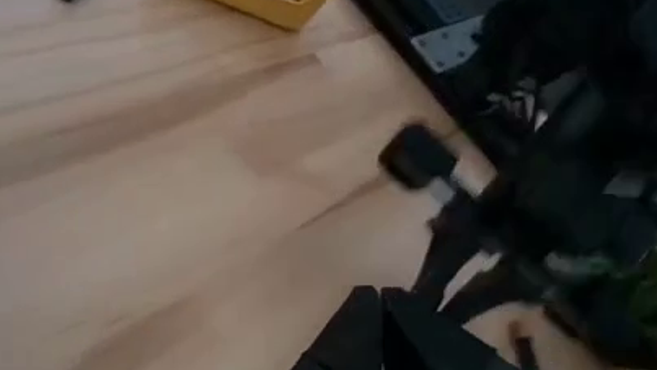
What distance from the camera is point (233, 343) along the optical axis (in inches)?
12.66

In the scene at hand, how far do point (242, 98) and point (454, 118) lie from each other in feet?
0.83

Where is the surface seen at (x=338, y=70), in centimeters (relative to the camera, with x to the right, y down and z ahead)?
(0.9, -11.1, 52.6)

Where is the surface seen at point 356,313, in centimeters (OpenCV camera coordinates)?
(0.5, 2.2, 8.9)

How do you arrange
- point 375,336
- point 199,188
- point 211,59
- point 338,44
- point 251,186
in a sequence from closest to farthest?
1. point 375,336
2. point 199,188
3. point 251,186
4. point 211,59
5. point 338,44

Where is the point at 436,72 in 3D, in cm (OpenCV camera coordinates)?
(11.6, -12.1, 57.8)

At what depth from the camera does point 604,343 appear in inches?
18.67

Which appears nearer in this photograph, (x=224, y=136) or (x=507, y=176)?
(x=507, y=176)

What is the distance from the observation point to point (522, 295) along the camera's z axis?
12.04 inches

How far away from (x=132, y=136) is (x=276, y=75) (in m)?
0.15

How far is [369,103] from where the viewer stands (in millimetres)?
524

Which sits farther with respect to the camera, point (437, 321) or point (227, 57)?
point (227, 57)

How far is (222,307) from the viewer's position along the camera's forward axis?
331mm

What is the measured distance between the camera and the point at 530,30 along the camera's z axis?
0.49 m

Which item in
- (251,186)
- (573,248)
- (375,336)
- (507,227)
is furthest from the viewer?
(251,186)

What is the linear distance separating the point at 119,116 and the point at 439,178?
0.731ft

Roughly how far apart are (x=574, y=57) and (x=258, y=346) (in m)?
0.38

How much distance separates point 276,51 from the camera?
495 millimetres

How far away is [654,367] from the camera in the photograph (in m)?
0.46

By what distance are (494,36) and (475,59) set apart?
0.03m

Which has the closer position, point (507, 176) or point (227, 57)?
point (507, 176)

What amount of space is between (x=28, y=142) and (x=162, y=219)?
0.09m

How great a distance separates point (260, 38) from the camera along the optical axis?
1.622 ft
